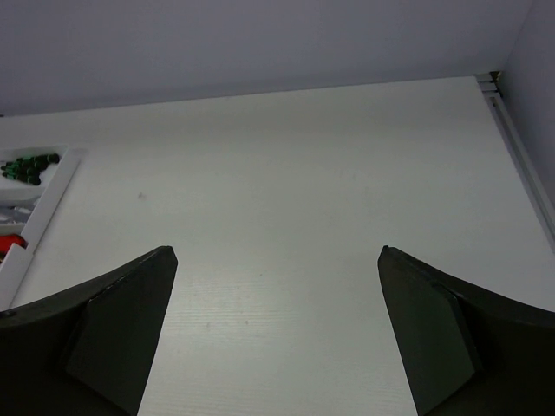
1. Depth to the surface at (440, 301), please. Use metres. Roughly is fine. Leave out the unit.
0.09
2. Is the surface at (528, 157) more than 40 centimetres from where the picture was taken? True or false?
true
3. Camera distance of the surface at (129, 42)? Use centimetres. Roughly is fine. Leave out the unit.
66
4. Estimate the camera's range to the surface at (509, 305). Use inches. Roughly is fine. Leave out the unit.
3
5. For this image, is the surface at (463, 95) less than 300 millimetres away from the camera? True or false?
false
